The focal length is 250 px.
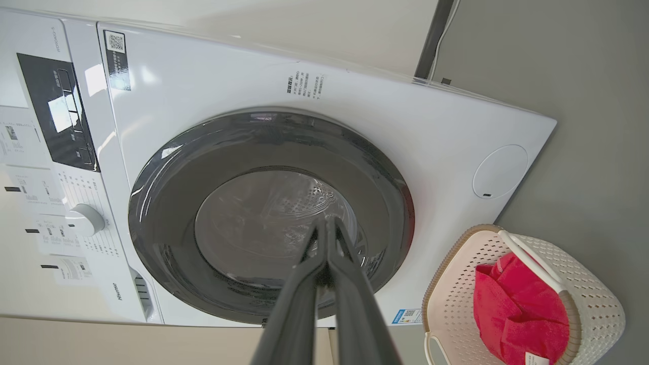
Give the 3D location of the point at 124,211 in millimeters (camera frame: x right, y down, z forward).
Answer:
(-308, 42, 373)

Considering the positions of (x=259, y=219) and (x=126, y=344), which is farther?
(x=126, y=344)

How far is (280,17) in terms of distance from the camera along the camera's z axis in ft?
1.952

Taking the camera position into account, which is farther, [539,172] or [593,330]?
[539,172]

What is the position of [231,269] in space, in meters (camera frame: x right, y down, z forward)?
(-0.180, 0.166, 0.479)

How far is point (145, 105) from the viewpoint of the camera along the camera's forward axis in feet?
0.998

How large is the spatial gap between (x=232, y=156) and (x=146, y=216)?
0.539 ft

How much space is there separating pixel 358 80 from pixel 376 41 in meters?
0.421

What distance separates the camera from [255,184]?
38.9 centimetres

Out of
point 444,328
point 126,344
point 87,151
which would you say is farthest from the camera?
point 126,344

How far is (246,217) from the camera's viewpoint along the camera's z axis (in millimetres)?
431

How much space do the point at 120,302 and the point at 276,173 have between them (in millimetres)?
428

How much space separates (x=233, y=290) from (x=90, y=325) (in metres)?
0.871

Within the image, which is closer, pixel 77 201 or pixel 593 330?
pixel 593 330

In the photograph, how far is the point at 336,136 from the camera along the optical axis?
30.2 centimetres

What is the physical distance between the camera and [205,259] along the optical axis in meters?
0.445

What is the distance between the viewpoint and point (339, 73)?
1.001 feet

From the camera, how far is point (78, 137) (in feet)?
1.051

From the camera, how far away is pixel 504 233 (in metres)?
0.347

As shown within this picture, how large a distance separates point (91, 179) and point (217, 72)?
0.823 ft

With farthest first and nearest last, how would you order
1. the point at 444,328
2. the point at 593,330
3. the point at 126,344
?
the point at 126,344, the point at 444,328, the point at 593,330

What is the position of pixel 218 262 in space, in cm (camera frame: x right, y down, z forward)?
(-19.8, 14.6, 46.0)

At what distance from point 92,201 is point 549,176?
724 mm
